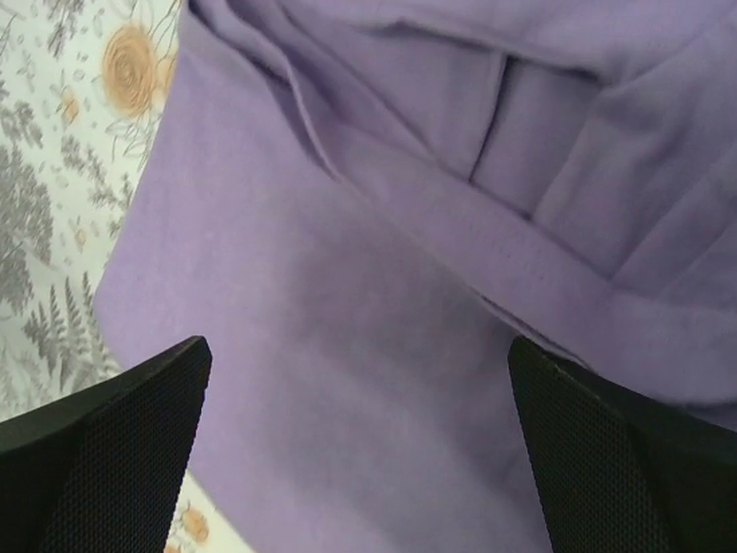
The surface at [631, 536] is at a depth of 8.1 centimeters.
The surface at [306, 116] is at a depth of 16.6 centimeters.
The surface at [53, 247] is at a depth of 29.5 centimeters.
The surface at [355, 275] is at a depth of 17.7 centimeters.
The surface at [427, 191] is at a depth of 15.7 centimeters.
